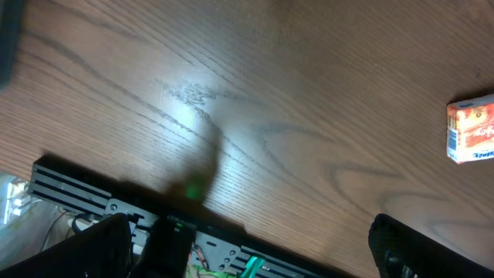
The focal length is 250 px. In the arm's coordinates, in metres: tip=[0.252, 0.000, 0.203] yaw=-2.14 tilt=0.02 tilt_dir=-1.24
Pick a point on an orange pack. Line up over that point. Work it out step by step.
Orange pack: at (471, 113)
Going straight down, the gripper lands at: (246, 88)
Offset right in the picture ≈ 0.250 m
Offset up in the picture ≈ -0.018 m
Picture right, in the arm's axes = (cos(yaw), sin(yaw)) = (cos(-2.14), sin(-2.14)) = (-0.539, -0.842)
Picture up, in the arm's axes = (-sin(yaw), cos(yaw)) = (0.842, -0.539)
Move = offset right * picture right + offset up * picture up = 0.250 * (-0.539, -0.842) + (-0.018) * (0.842, -0.539) = (-0.150, -0.201) m
New position = tip + move = (0.252, 0.000) + (-0.150, -0.201) = (0.102, -0.201) m
Length of the move = sqrt((-0.150)^2 + (-0.201)^2) = 0.251 m
Lined up before the move (within 0.02 m)? 0.251 >= 0.02, so no
